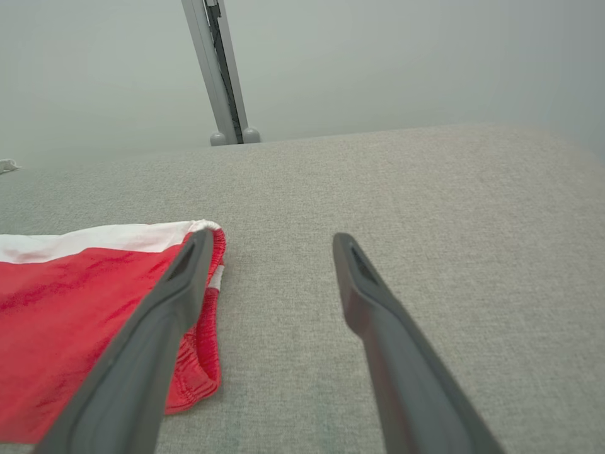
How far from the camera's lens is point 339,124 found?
69.8cm

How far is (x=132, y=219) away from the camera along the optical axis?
299 millimetres

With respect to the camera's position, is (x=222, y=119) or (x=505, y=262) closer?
(x=505, y=262)

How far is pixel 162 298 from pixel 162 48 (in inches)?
26.07

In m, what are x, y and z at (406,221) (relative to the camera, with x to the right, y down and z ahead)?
(0.087, -0.005, 0.270)

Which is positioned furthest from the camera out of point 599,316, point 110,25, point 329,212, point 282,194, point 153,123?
point 153,123

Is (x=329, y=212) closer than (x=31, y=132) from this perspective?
Yes

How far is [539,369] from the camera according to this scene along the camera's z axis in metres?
0.183

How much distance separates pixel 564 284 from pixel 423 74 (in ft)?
1.734

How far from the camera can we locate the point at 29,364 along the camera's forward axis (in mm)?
189

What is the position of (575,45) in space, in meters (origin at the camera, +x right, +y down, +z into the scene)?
(0.509, -0.337, 0.588)

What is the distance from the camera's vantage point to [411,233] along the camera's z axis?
260 mm

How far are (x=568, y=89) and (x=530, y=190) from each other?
0.537m

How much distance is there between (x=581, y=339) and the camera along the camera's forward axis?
194mm

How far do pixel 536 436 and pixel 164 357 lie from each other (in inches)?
7.66

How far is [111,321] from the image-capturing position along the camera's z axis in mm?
205

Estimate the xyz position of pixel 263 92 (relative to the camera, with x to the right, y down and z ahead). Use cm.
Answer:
(-8.3, -28.5, 64.6)

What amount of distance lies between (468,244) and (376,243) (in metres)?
0.069

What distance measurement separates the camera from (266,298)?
223 mm

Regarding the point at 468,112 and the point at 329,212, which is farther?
the point at 468,112

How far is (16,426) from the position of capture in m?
0.167

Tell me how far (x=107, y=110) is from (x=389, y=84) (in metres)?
0.610

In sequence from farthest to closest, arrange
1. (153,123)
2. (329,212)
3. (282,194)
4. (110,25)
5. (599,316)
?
(153,123) → (110,25) → (282,194) → (329,212) → (599,316)
